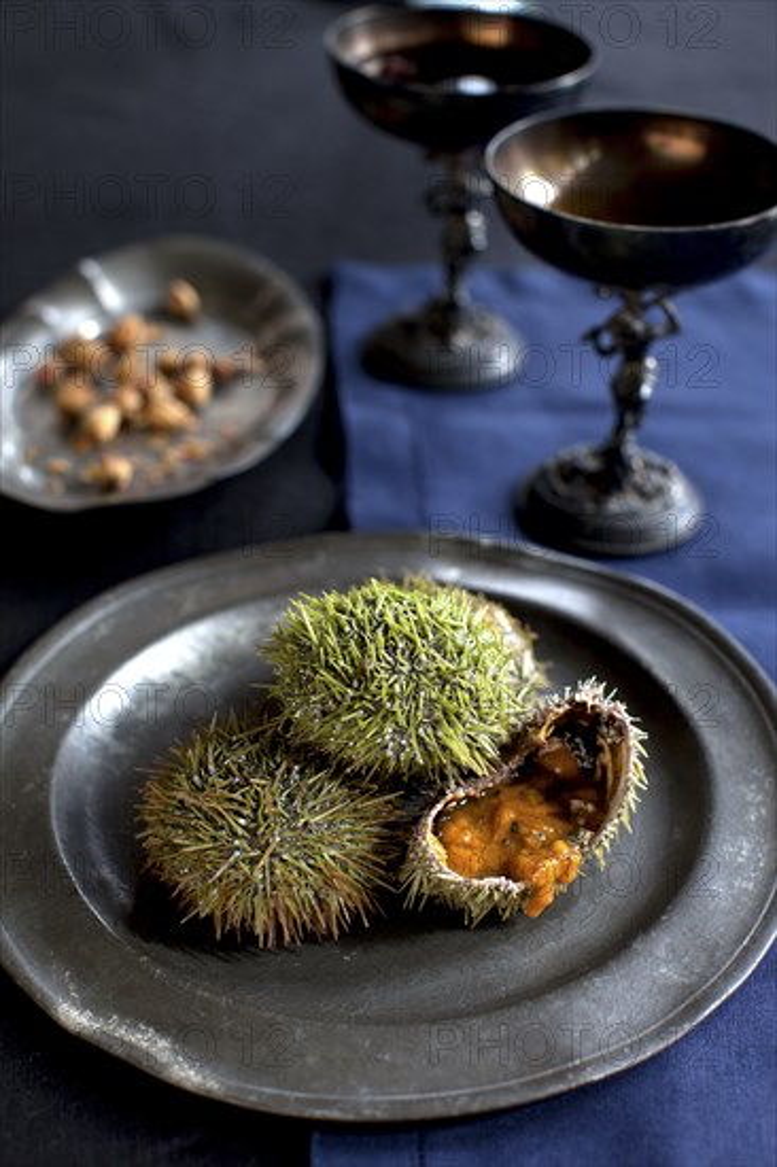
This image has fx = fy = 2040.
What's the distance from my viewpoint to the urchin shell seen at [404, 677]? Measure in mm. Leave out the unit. 580
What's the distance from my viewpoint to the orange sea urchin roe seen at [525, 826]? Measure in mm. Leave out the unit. 582
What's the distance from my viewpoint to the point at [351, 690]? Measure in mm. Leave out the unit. 580
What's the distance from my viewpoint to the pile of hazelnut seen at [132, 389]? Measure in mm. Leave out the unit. 808
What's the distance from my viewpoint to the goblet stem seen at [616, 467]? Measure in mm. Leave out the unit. 757
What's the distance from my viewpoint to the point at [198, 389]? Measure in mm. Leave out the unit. 811
